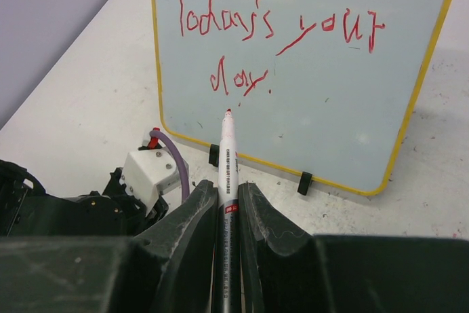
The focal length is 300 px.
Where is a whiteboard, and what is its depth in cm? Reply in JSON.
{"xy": [308, 58], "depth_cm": 33.5}
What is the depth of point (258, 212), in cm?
9.6
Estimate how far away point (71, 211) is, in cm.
21.7
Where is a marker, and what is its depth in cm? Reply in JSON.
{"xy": [226, 297], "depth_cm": 9.8}
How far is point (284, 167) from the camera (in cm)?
40.8
